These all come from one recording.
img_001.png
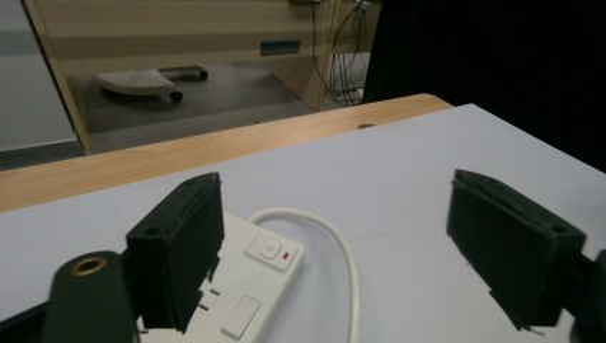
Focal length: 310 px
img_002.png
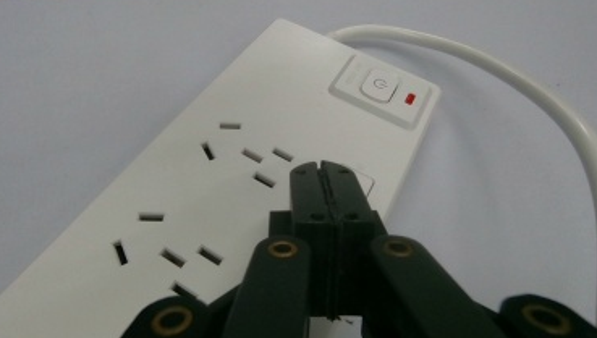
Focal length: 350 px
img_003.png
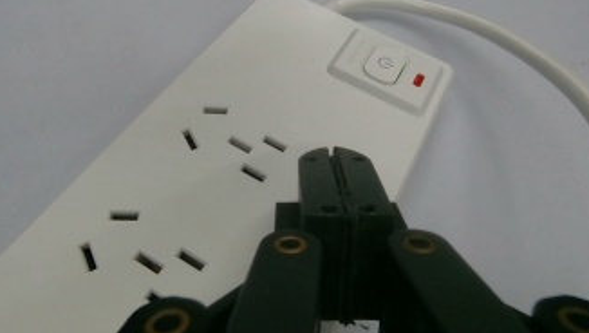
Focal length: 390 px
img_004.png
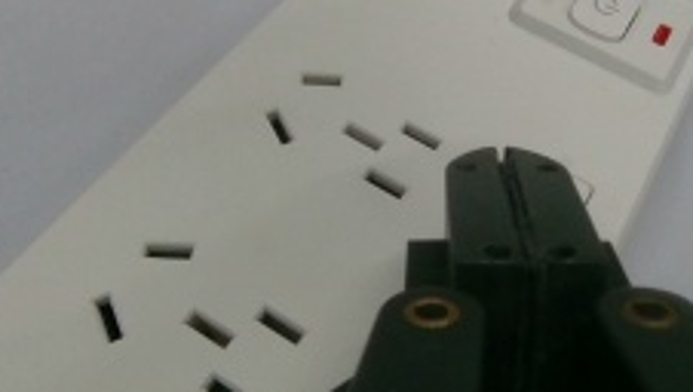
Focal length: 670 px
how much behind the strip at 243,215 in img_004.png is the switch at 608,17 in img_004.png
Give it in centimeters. 2.0 centimetres
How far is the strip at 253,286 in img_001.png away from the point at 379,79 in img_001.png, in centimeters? 145.0 centimetres
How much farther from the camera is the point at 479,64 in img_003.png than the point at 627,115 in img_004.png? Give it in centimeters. 6.2 centimetres
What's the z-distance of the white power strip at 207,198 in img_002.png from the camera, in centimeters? 11.6 centimetres
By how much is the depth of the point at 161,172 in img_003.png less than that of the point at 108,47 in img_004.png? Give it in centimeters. 5.2 centimetres
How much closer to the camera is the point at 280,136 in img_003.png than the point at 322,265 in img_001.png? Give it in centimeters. 15.3 centimetres
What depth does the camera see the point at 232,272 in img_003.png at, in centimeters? 10.5 centimetres
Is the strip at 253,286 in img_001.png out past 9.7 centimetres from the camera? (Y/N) Y
